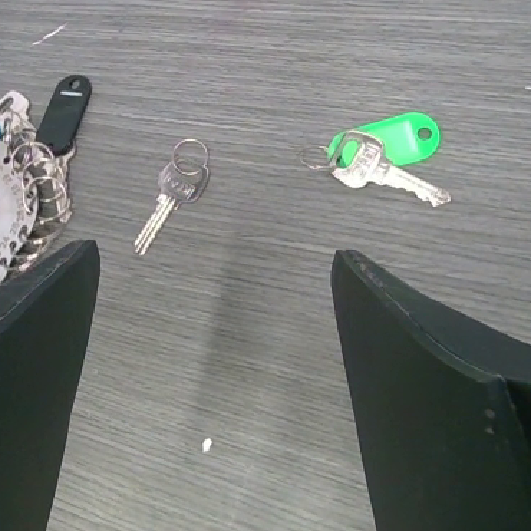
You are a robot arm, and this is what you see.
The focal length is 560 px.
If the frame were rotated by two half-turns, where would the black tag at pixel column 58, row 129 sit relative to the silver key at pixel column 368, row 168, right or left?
Left.
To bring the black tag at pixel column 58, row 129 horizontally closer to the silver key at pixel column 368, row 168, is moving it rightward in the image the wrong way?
No.
